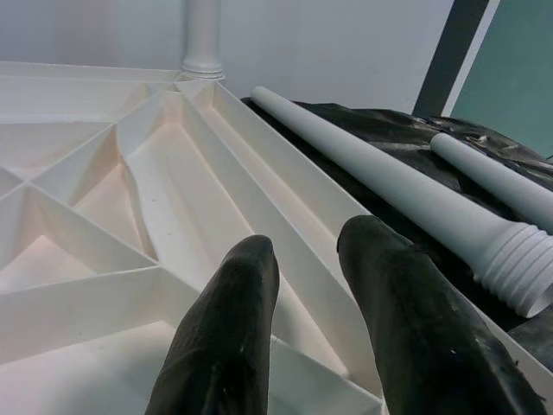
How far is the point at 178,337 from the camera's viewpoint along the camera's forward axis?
2.52 inches

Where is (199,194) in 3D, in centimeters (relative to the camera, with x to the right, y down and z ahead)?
(-5.6, -1.0, 23.4)

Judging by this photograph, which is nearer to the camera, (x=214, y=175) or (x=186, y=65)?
(x=214, y=175)

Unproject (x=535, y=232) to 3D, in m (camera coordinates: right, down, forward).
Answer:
(0.138, 0.012, 0.189)

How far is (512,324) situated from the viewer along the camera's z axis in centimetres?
18.8

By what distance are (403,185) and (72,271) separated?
0.704ft

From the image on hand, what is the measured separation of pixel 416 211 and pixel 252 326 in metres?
0.21

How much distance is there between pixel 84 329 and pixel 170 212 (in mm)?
93

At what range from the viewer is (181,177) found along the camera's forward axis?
0.25 meters

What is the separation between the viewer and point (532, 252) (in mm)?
182

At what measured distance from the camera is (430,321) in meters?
0.06

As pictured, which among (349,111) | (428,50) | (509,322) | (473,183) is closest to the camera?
(509,322)

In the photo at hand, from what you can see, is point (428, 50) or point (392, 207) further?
point (428, 50)

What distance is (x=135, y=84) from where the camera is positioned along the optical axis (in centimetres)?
35.4

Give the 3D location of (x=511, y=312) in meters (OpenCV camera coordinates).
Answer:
(0.127, 0.057, 0.194)

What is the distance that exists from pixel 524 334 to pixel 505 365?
16.2cm

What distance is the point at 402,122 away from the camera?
1.718 ft

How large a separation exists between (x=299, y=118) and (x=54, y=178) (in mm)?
235

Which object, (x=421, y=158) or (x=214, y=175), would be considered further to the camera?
(x=421, y=158)

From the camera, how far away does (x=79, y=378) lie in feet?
0.42

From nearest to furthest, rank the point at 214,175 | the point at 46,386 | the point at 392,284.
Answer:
the point at 392,284, the point at 46,386, the point at 214,175

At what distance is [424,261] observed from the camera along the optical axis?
0.07 m

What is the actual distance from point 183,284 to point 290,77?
20.48 inches
